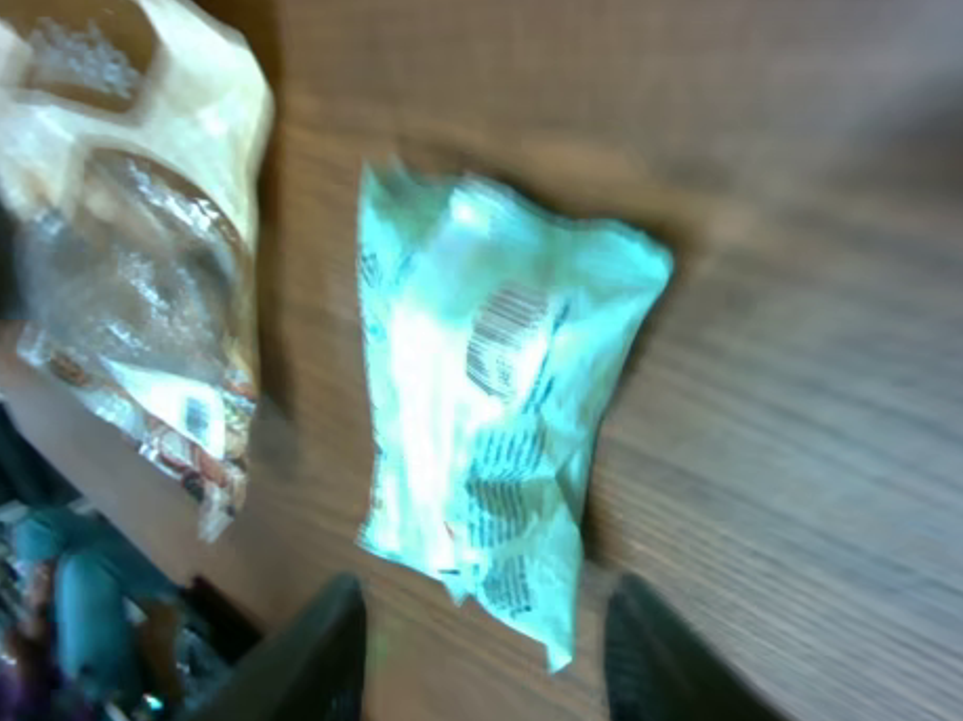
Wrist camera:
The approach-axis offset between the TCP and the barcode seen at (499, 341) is 6.0 cm.
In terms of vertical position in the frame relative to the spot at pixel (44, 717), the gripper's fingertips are further up.
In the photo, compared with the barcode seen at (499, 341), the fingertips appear lower.
